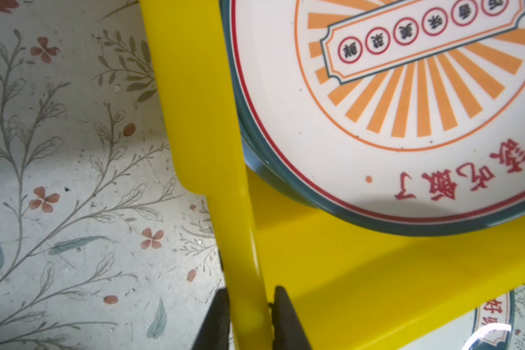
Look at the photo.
Along the direction of approach, how far does the yellow plastic bin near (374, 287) lie ahead of the tips? Measure in inches.
Estimated 0.8 inches.
left or right to line up w/ the yellow plastic bin?
Right!
